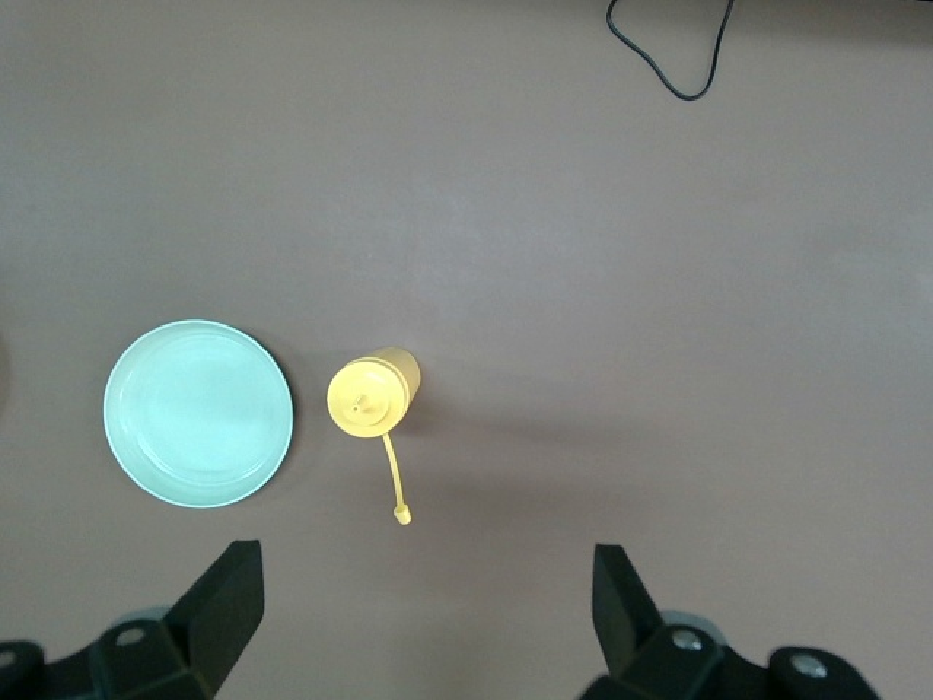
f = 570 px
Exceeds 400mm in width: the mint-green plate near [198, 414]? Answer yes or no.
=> No.
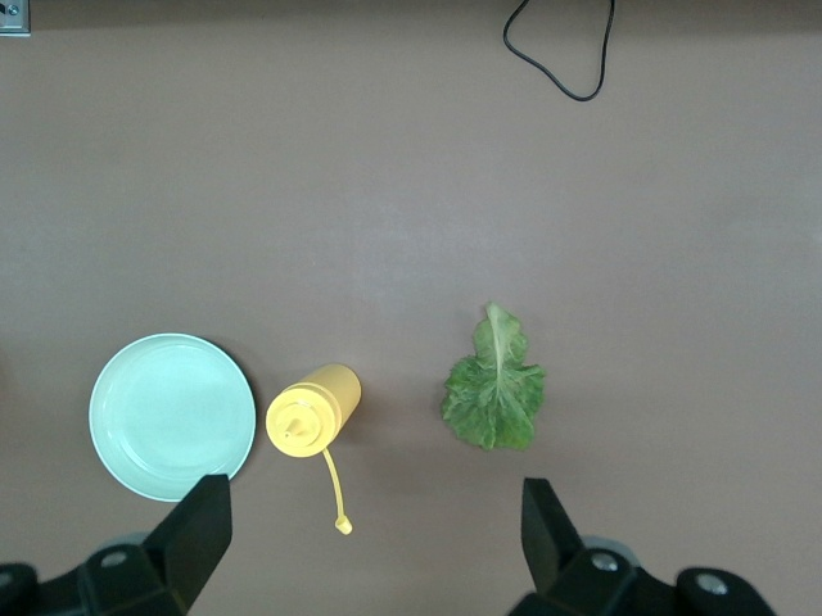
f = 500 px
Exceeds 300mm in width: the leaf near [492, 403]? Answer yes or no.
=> No.
